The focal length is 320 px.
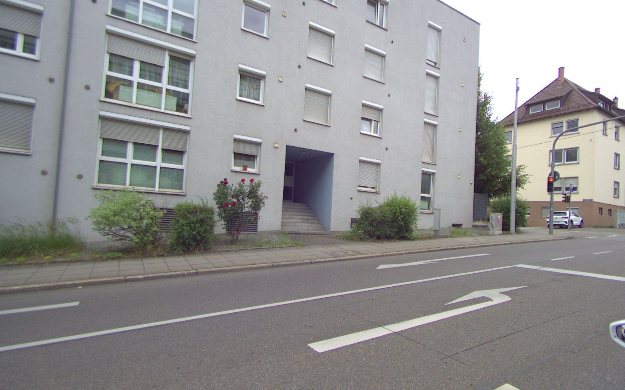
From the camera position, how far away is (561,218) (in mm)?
28828

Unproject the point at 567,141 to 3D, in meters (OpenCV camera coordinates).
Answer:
(25.83, -5.50, 32.81)

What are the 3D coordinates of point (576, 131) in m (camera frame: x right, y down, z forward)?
(26.27, -6.33, 32.19)

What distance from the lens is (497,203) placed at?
61.2 feet

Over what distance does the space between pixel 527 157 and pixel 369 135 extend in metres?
29.0

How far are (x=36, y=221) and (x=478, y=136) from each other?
76.2 ft

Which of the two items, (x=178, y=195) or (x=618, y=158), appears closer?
(x=178, y=195)

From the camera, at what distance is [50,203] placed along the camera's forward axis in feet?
31.8

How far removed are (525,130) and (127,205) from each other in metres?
40.8

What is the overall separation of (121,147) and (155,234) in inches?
143

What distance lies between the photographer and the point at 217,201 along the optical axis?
10745 millimetres

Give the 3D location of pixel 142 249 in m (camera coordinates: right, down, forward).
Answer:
(-4.73, 1.38, 8.80)

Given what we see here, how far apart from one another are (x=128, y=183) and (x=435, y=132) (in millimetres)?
15840

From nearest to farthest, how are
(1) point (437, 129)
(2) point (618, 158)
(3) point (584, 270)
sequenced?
(3) point (584, 270), (1) point (437, 129), (2) point (618, 158)

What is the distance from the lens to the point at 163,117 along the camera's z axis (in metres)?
11.3

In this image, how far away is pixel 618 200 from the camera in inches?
1373

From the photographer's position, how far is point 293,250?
9.88 m

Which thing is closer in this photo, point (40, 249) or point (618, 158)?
point (40, 249)

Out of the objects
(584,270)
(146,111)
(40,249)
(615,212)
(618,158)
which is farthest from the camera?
(618,158)

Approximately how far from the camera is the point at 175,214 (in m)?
9.18

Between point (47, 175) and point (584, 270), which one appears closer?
point (584, 270)

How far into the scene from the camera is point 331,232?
1481 cm

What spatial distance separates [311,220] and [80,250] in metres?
9.24
